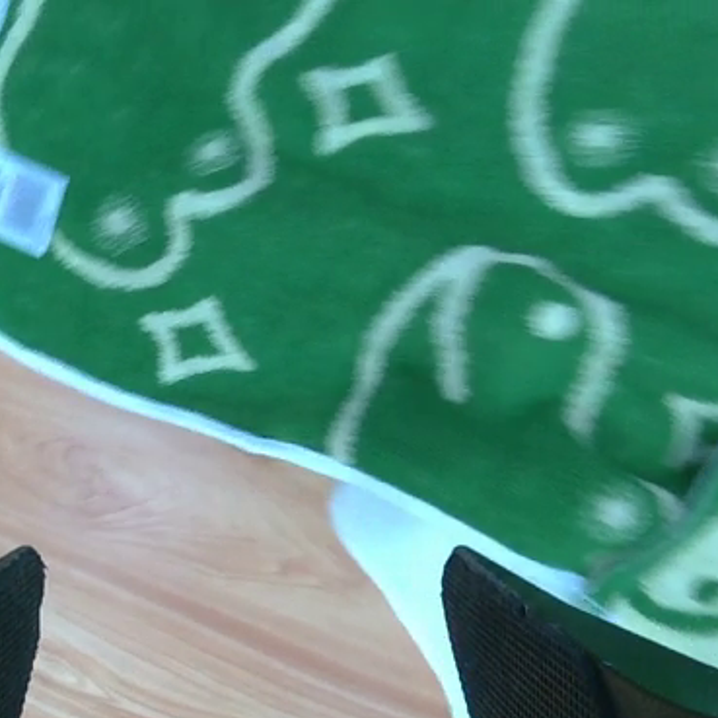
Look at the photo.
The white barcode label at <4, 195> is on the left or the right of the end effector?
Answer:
Left
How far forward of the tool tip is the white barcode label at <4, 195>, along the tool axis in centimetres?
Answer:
18.7cm
